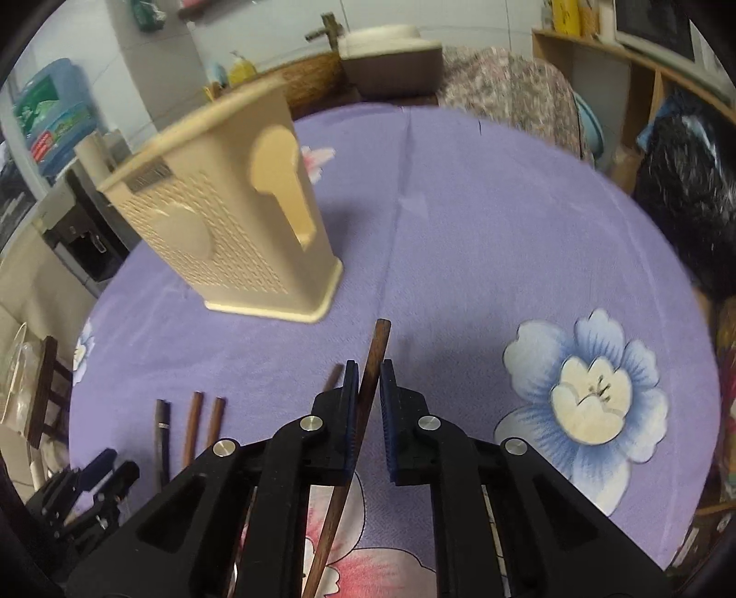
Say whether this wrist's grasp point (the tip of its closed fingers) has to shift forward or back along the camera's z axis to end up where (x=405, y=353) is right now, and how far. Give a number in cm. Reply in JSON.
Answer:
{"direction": "forward", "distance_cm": 4.8}

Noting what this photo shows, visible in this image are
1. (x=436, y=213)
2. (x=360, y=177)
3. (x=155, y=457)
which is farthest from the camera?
(x=360, y=177)

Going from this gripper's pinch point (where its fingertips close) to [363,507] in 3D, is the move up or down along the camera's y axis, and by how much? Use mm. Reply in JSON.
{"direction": "down", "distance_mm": 80}

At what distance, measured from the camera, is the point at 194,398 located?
17.9 centimetres

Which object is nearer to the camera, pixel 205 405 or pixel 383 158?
pixel 205 405

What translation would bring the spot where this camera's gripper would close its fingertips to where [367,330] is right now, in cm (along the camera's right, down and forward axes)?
(-0.2, -1.3, 6.3)

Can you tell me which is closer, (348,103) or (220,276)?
(220,276)

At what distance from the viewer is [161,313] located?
251 millimetres

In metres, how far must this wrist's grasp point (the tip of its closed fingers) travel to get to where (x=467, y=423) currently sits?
0.067

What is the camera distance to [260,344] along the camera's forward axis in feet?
0.666

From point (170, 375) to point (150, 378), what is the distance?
3.3 cm

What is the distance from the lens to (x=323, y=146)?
0.386 meters

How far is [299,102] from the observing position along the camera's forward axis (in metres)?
0.573

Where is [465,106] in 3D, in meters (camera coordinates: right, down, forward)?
(0.222, -0.436, 0.516)

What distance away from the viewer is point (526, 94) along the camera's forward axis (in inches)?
18.04

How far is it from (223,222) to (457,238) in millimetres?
176

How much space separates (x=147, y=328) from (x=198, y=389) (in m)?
0.129

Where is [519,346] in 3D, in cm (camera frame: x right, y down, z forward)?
(9.6, 3.2, 16.1)

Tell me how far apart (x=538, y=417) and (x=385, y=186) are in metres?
0.256

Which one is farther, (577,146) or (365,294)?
(577,146)

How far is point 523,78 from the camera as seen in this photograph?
432 millimetres

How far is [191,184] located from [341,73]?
718 mm

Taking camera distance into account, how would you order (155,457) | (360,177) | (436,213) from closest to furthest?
(155,457)
(436,213)
(360,177)

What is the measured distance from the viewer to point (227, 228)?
13.5 cm

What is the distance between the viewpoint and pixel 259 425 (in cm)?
16.5

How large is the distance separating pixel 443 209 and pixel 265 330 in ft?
0.620

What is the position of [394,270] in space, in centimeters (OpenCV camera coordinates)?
(2.0, -2.0, 21.8)
